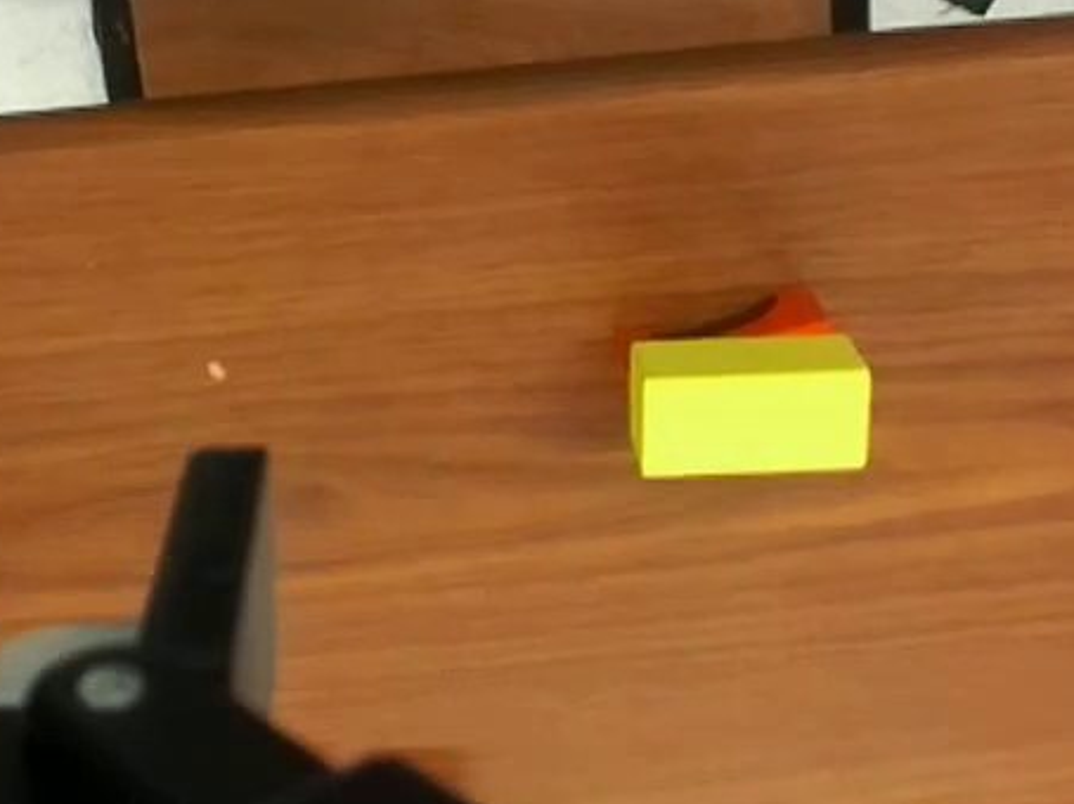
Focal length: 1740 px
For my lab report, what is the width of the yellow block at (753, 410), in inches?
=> 1.5 inches
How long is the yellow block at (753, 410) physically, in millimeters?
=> 64 millimeters
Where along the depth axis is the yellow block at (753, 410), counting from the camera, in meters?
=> 0.463 meters
